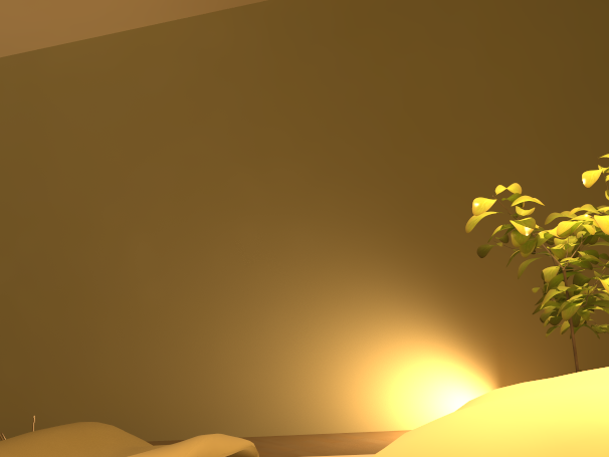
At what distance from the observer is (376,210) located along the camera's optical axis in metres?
4.75

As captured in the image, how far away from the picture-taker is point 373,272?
4739 millimetres

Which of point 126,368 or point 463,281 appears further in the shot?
point 126,368

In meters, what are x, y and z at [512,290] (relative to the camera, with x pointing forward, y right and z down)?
(4.55, 1.03, 0.31)

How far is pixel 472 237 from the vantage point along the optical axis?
4609mm

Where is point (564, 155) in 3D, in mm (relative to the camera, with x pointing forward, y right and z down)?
(4506, 1282, -365)

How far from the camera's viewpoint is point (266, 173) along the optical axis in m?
4.93

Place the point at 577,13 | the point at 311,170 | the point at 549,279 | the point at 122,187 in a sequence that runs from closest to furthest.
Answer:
the point at 549,279, the point at 577,13, the point at 311,170, the point at 122,187

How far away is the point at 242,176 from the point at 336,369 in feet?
3.85

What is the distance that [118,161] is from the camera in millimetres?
5186

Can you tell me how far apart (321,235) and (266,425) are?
1.07 metres

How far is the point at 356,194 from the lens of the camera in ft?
15.7

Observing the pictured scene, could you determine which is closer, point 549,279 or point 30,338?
point 549,279

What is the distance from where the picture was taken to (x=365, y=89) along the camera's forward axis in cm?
480

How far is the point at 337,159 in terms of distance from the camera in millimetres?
4822

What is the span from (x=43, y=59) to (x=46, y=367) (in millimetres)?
1872

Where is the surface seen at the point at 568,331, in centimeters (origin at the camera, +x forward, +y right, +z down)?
(446, 128, 50)

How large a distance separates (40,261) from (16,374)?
2.28ft

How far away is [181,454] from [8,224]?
4066mm

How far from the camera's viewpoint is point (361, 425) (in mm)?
4720

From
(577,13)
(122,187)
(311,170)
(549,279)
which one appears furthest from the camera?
(122,187)

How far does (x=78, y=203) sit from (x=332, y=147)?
1.58m

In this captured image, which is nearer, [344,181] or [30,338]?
[344,181]
